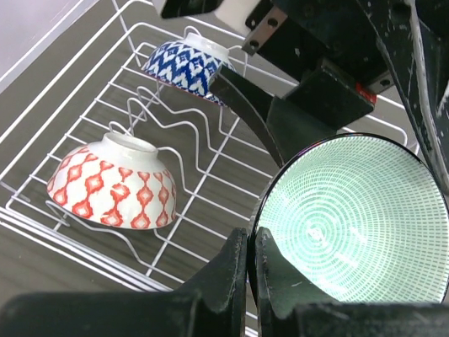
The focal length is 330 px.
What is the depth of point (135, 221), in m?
0.28
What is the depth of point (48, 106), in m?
0.41
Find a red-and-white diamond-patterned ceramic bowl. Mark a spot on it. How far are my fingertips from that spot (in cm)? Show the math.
Where the fingertips would meet: pixel (251, 236), depth ≈ 14.9 cm
Red-and-white diamond-patterned ceramic bowl: pixel (113, 181), depth ≈ 26.6 cm
Ahead = object depth - fingertip depth = 26.6 - 14.9 = 11.7 cm
Right of the fingertips ≈ -11.1 cm
Down from the fingertips ≈ -2.9 cm
Straight-line distance = sqrt(ahead^2 + right^2 + down^2) = sqrt(11.7^2 + (-11.1)^2 + (-2.9)^2) = 16.4 cm
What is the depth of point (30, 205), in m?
0.36
